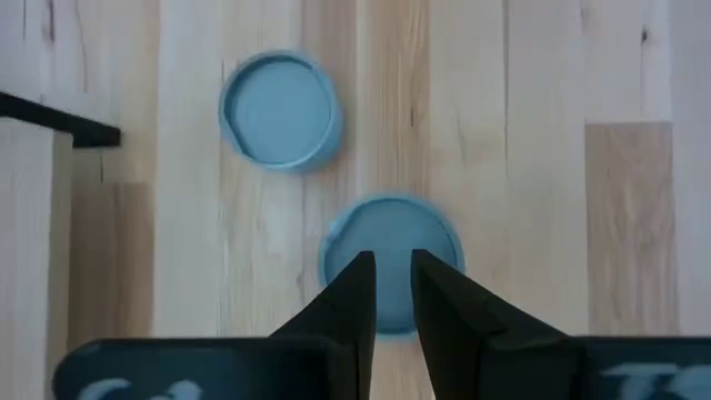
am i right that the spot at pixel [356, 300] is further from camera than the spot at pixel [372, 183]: No.
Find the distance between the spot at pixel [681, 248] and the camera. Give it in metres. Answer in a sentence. Along the camera's viewing axis, the spot at pixel [681, 248] is 0.200 metres out.
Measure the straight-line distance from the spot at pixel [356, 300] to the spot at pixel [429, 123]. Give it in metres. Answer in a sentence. The real-world distance between the spot at pixel [356, 300] and the spot at pixel [429, 123] is approximately 0.166 metres.
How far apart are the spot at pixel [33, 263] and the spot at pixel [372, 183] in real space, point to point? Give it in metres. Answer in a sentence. The spot at pixel [33, 263] and the spot at pixel [372, 183] sit about 0.189 metres from each other.
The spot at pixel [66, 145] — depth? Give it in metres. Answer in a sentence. The distance between the camera and the spot at pixel [66, 145] comes out to 0.198 metres.
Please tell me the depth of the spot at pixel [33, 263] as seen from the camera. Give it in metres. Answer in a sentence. The distance between the lens and the spot at pixel [33, 263] is 0.189 metres.
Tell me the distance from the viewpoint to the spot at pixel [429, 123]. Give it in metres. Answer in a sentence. From the lens, the spot at pixel [429, 123] is about 0.217 metres away.
